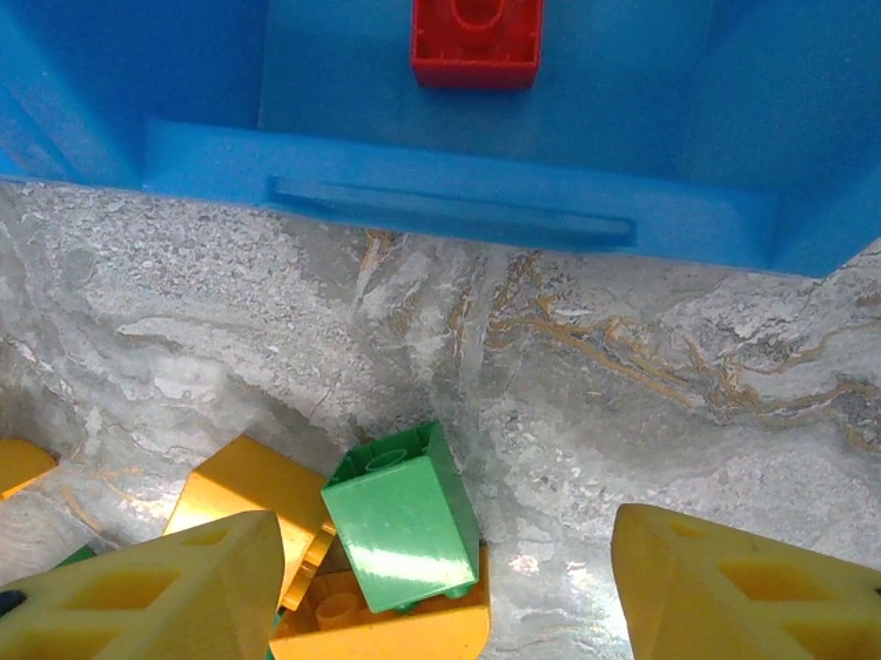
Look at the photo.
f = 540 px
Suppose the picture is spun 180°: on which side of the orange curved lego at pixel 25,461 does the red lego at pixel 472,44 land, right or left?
left
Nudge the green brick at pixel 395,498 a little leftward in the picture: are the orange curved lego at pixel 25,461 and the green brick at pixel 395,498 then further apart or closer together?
closer together
